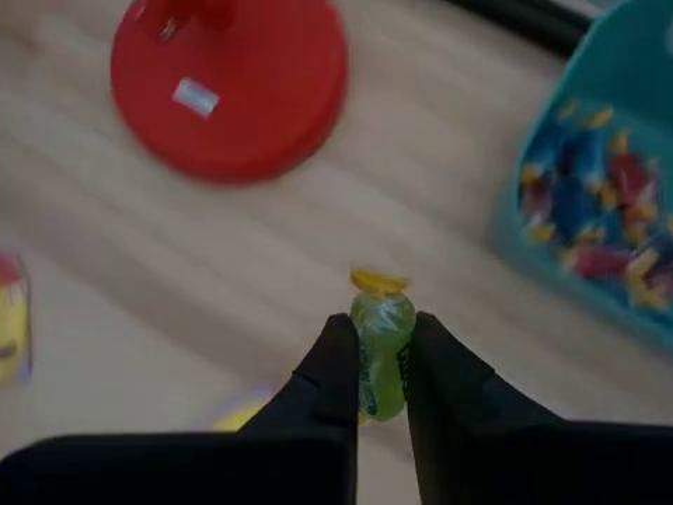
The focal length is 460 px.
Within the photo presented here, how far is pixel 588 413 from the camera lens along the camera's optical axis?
255mm

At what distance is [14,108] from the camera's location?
30.0 centimetres

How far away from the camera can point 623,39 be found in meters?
0.232

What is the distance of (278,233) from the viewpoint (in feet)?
0.915

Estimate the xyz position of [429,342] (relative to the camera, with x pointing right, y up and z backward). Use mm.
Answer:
(18, -17, -86)

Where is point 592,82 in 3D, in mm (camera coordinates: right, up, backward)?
(146, 97, -261)

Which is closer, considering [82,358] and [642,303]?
[642,303]

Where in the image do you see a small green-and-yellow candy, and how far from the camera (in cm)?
(380, 333), 9.7 cm

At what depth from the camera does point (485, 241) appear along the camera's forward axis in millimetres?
273

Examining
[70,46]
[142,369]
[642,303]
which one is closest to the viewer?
[642,303]

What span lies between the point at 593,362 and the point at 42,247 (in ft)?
1.116

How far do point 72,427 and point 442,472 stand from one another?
0.271m

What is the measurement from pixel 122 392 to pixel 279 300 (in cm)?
10.9

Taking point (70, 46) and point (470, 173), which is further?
point (70, 46)

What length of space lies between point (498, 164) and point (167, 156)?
19.8 cm

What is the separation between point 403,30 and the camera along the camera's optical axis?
296 mm

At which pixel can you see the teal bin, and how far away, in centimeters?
(662, 167), 27.0 centimeters

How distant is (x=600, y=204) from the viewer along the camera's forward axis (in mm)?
258

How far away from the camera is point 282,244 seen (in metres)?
0.278
